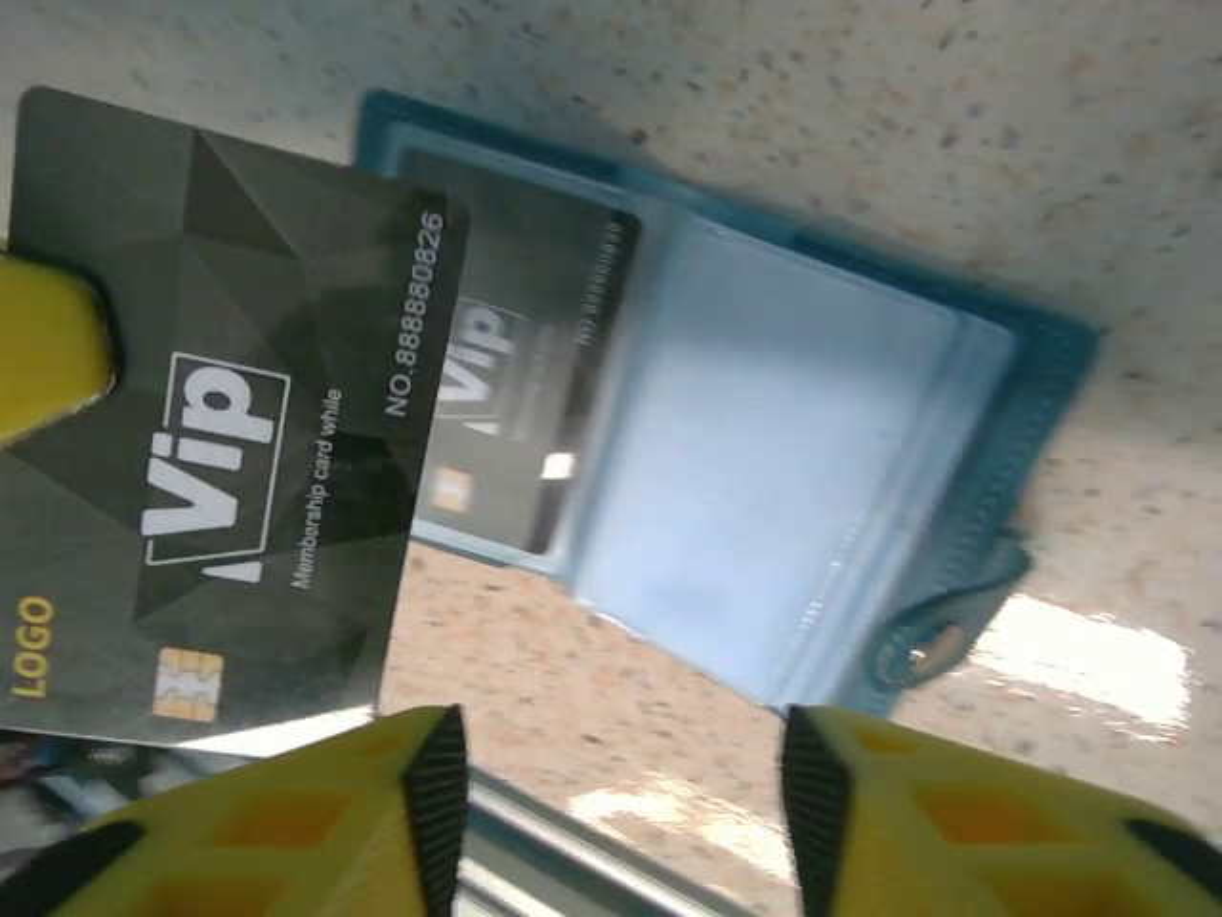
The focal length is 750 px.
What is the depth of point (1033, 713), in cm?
15.3
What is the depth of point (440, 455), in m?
0.183
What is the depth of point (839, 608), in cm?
15.7
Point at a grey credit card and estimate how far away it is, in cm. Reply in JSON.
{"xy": [548, 253], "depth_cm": 16.5}
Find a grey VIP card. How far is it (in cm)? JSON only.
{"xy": [205, 526], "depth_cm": 10.3}
